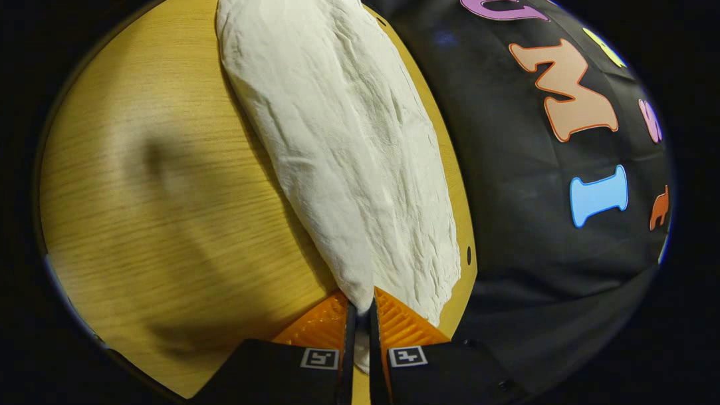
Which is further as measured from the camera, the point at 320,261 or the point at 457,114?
the point at 457,114

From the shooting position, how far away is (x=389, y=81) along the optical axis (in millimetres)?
214

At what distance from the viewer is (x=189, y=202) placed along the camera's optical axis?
75mm

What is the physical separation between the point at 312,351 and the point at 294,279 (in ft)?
0.181

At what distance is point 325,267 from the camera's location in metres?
0.131

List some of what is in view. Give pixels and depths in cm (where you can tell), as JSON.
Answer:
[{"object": "table", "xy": [155, 182]}, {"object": "trousers", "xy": [341, 128], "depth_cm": 15.3}]

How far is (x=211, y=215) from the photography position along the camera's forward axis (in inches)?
3.28

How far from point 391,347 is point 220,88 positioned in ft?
0.578

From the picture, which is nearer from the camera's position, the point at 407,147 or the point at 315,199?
the point at 315,199

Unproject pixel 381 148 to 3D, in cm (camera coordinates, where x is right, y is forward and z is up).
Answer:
(2.1, 20.1, 5.9)

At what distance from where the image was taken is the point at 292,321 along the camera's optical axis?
0.102 meters

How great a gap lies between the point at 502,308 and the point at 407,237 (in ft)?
2.222

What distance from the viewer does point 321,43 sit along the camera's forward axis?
0.503 ft

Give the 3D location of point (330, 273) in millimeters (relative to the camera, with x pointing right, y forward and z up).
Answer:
(-19, 133, -53)

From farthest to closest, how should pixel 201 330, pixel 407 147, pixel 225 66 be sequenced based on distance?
pixel 407 147 → pixel 225 66 → pixel 201 330

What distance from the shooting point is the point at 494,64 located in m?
0.427

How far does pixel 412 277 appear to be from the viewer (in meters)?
0.205

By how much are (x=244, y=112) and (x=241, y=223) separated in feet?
0.240
